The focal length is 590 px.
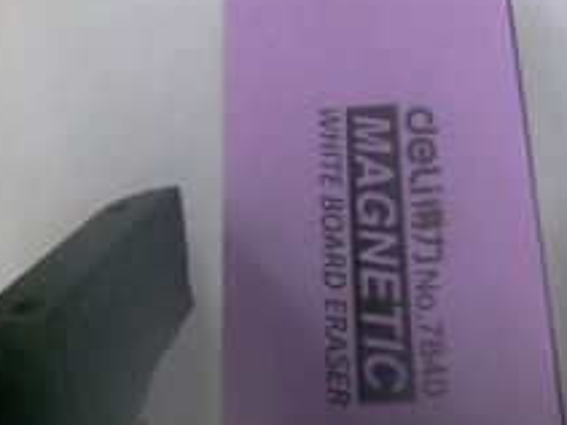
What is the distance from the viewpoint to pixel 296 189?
0.094 metres

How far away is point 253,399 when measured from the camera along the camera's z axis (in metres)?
0.089

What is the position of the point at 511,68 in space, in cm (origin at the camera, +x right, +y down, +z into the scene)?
(3.8, -2.4, 9.0)

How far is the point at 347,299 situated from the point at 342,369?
1.0 centimetres

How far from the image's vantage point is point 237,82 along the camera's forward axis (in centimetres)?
10.1

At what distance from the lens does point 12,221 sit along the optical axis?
0.445ft

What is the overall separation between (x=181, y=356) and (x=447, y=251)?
6.1 cm

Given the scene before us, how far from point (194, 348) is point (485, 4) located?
0.085 metres

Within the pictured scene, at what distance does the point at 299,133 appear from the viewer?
3.78 inches

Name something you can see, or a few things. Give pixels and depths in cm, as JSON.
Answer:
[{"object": "eraser", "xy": [388, 219], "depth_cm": 9.0}]

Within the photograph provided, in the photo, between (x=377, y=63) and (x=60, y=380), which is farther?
(x=377, y=63)

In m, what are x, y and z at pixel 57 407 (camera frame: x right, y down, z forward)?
(-0.023, 0.020, 0.067)

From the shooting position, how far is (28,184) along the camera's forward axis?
0.449 ft

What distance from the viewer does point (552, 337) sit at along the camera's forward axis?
0.267 feet

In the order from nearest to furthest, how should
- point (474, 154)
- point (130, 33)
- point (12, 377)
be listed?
point (12, 377) < point (474, 154) < point (130, 33)

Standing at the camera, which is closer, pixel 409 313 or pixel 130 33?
pixel 409 313

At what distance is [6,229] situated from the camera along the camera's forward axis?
13.6 centimetres
